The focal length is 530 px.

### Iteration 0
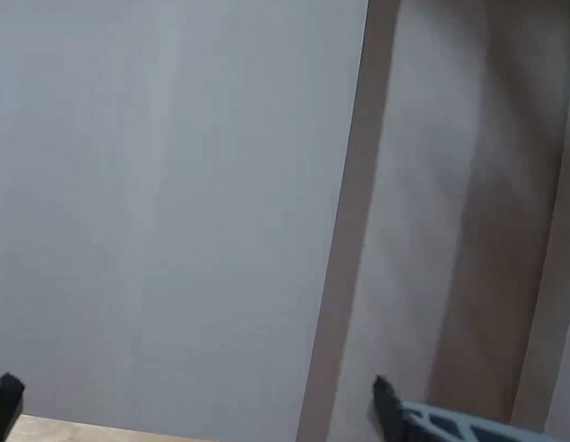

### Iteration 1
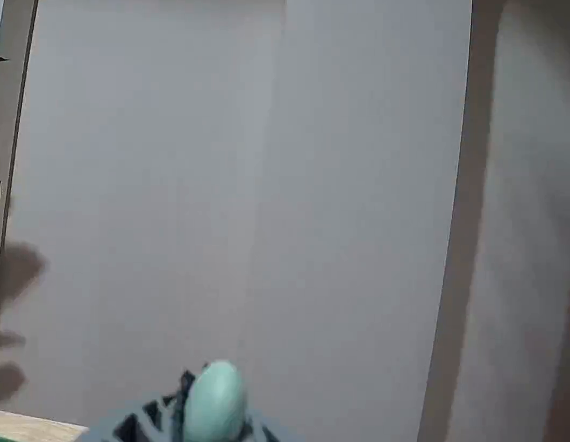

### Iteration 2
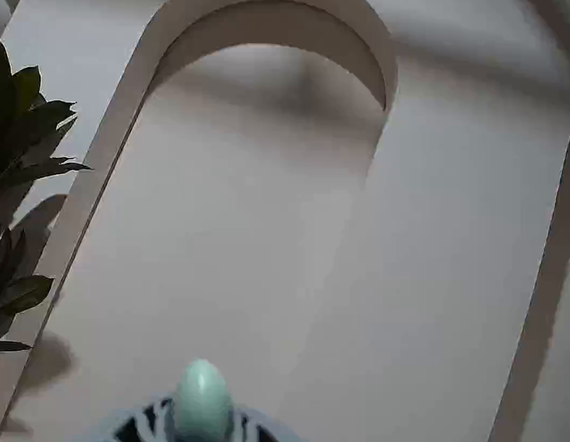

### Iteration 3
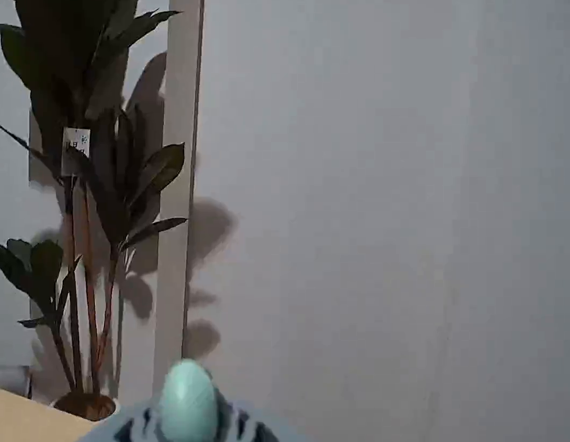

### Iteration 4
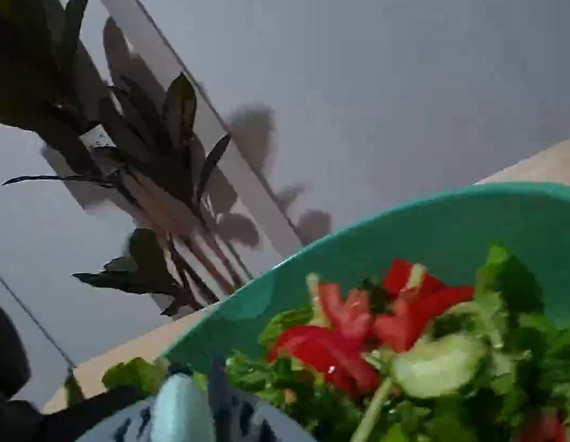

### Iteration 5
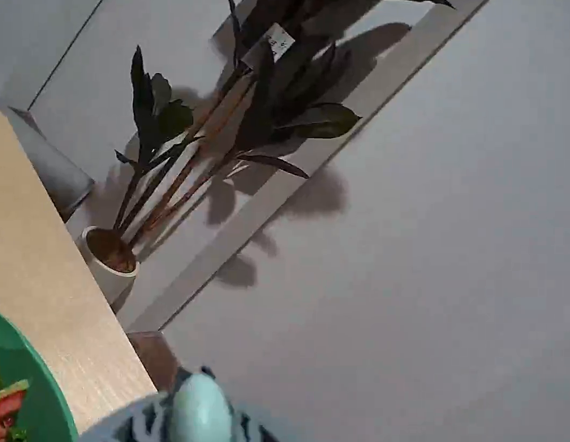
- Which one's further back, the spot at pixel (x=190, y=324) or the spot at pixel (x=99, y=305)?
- The spot at pixel (x=190, y=324)
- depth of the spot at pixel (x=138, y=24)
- ~2.05 meters
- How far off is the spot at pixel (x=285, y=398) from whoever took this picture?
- ~1.61 meters
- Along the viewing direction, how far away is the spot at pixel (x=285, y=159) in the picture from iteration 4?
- ~1.65 meters
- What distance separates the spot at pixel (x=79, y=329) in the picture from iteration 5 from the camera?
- ~0.44 meters
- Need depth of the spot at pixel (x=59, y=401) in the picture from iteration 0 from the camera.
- ~1.54 meters
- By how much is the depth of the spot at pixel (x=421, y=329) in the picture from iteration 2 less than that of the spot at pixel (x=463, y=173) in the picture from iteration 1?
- 0.26 meters
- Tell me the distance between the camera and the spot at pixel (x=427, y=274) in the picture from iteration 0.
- ~1.75 meters
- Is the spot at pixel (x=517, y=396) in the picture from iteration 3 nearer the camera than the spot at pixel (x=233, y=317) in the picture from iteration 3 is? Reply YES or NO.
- YES
